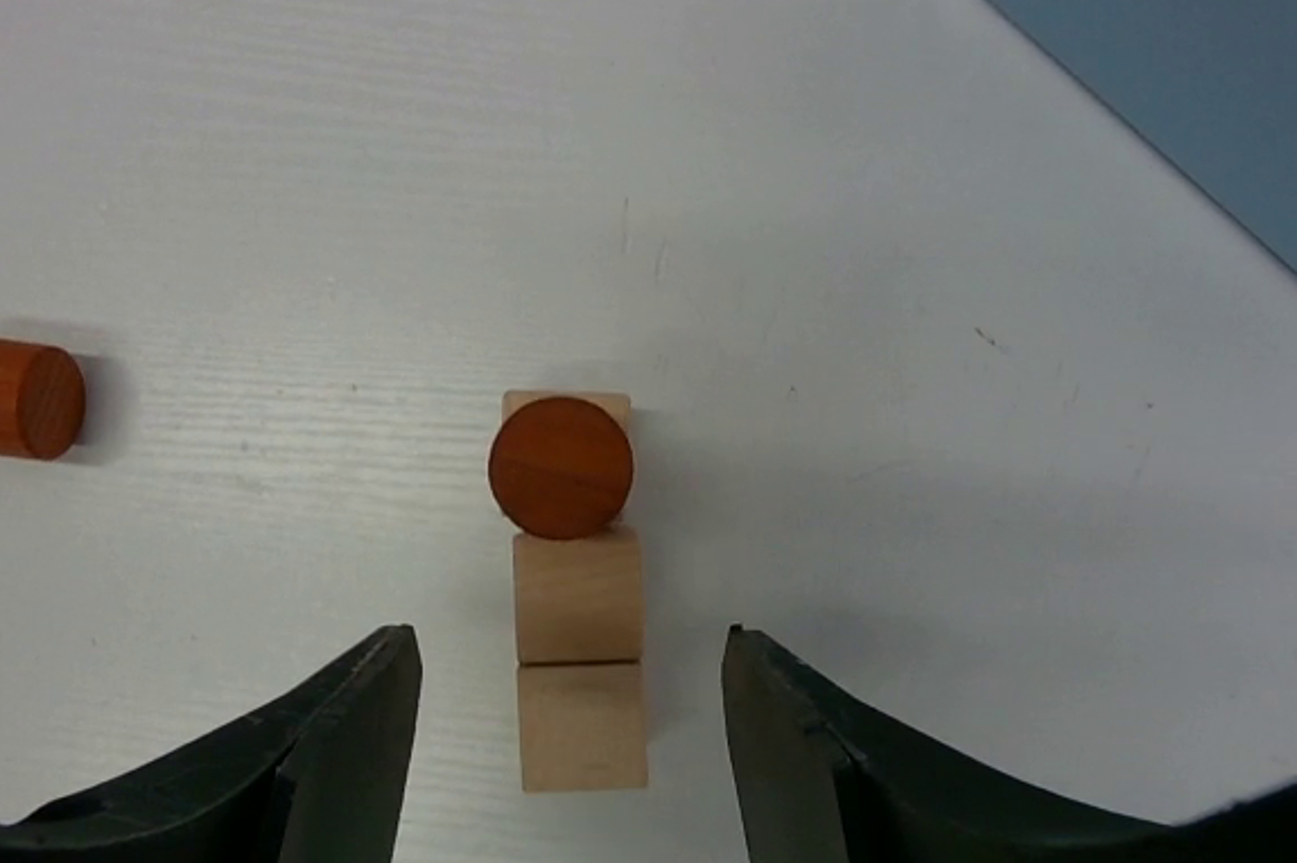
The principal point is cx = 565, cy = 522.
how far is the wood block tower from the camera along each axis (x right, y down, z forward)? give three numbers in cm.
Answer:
0.3, 1.7, 20.6
